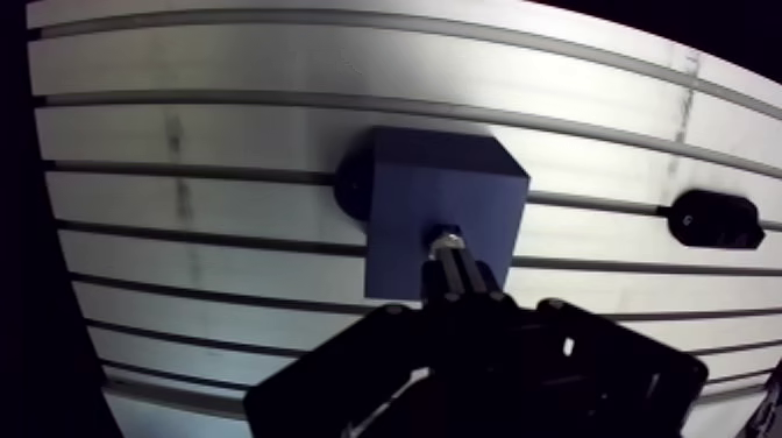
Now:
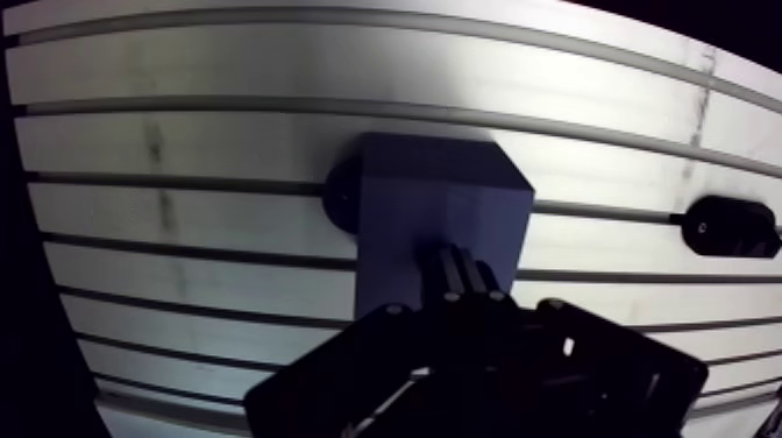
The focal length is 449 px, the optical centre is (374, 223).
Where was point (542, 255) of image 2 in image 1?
[536, 243]
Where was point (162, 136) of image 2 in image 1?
[182, 128]
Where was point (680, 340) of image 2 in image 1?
[668, 329]
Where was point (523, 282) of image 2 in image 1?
[517, 269]
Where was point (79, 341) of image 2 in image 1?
[89, 328]
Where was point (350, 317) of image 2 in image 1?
[361, 301]
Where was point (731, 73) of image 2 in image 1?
[714, 75]
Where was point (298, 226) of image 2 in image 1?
[309, 214]
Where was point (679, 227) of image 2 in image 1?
[665, 219]
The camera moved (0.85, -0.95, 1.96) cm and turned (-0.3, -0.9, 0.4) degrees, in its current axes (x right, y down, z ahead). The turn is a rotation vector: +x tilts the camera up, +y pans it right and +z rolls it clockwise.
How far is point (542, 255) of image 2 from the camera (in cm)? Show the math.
Match in image 1: (536, 243)
Lens distortion: too large to triangulate
Depth ≈ 27.7 cm
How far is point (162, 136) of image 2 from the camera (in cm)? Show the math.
Match in image 1: (182, 128)
Lens distortion: too large to triangulate
Depth ≈ 24.4 cm
